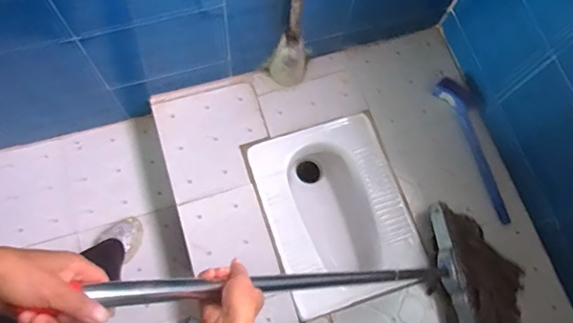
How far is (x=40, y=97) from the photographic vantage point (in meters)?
1.20

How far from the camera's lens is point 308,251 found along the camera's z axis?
1.24 metres

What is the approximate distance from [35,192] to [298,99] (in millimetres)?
852

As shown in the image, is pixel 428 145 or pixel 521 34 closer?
pixel 521 34

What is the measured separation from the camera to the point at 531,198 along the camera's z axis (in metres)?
1.29

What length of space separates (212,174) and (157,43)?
38.4 centimetres

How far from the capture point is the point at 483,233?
51.29 inches

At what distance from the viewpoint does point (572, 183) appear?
117.9 centimetres

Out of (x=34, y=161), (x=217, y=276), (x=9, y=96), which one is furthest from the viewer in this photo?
(x=34, y=161)

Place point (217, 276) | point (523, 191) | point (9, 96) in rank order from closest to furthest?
point (217, 276) → point (9, 96) → point (523, 191)

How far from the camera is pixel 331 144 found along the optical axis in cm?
137.4

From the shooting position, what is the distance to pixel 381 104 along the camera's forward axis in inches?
55.51

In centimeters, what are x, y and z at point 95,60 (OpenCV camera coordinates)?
(-47.3, -25.1, 113.9)

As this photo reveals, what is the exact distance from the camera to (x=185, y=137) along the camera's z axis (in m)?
1.33

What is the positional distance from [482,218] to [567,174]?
0.23 meters

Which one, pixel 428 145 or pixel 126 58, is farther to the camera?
pixel 428 145

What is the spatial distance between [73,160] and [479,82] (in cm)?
123.9

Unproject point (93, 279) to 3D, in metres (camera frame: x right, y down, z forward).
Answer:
(-0.190, 0.116, 0.457)

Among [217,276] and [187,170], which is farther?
[187,170]

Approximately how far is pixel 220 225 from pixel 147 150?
367mm

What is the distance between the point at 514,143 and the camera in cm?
130.7

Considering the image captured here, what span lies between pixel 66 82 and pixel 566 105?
1.24 metres

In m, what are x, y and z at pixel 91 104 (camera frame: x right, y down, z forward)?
(-0.552, -0.162, 1.303)
